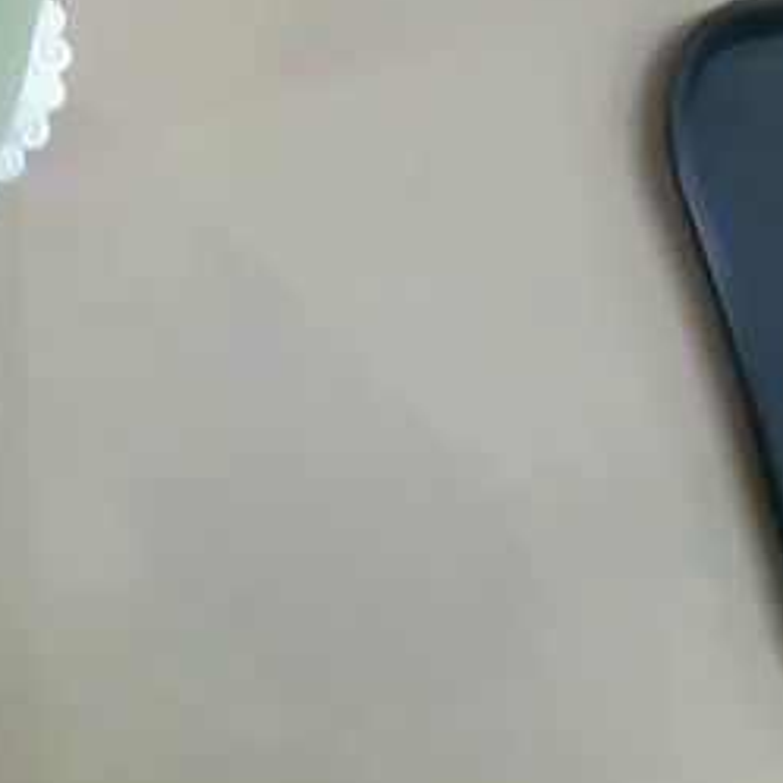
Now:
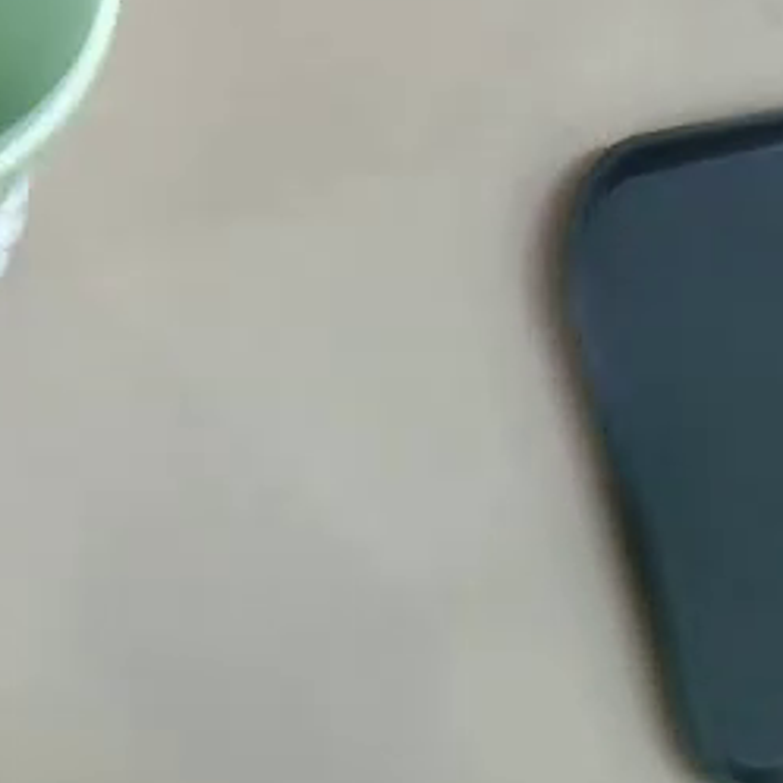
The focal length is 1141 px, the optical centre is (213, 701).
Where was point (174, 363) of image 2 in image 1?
[242, 237]
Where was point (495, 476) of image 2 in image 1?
[601, 362]
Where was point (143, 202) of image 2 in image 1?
[204, 69]
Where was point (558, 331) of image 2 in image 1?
[668, 207]
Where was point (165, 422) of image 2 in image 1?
[232, 301]
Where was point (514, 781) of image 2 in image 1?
[622, 696]
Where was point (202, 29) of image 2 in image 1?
out of view
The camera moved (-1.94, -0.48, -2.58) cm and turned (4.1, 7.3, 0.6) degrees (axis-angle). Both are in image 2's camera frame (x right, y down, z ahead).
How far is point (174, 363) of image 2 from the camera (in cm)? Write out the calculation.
Same point in image 1: (242, 237)
Lens distortion: too large to triangulate
Depth ≈ 31.9 cm
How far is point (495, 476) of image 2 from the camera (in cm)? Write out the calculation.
Same point in image 1: (601, 362)
Lens distortion: too large to triangulate
Depth ≈ 36.0 cm
